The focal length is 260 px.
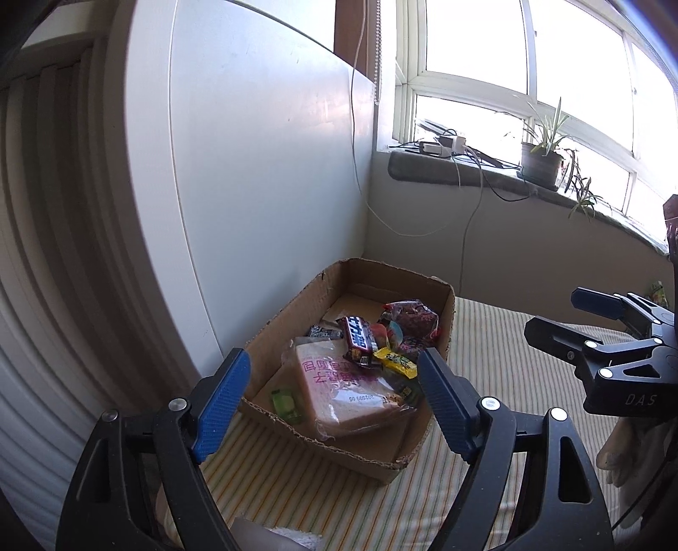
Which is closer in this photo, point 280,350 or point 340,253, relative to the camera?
point 280,350

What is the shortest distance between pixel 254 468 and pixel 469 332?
1.070ft

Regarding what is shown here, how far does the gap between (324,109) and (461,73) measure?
49.13 inches

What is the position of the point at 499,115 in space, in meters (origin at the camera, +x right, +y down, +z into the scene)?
(0.900, -0.903, 0.984)

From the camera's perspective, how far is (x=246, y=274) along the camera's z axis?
0.882 feet

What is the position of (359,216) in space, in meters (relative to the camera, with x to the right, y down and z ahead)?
(0.066, -0.169, 0.667)

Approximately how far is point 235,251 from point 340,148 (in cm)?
31.4

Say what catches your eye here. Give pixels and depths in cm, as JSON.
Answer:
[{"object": "yellow candy", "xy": [396, 363], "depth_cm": 23.7}, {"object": "brown chocolate bar", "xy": [358, 339], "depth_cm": 25.2}, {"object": "open cardboard box", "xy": [293, 310], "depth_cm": 29.3}, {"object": "small green packet", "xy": [286, 401], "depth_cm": 23.7}, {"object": "dark red bag", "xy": [411, 316], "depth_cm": 29.4}]

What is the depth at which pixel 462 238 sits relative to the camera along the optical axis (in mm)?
673

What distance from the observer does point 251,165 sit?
230 mm

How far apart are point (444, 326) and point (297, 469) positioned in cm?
22.5

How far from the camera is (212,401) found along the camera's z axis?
75 millimetres

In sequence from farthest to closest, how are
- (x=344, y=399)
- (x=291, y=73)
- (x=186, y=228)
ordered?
(x=291, y=73) > (x=344, y=399) > (x=186, y=228)

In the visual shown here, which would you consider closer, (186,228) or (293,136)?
(186,228)

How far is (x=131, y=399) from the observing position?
9.58 inches

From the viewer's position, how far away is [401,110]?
3.694ft

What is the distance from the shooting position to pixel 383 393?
0.218 metres

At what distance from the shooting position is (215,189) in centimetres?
19.2
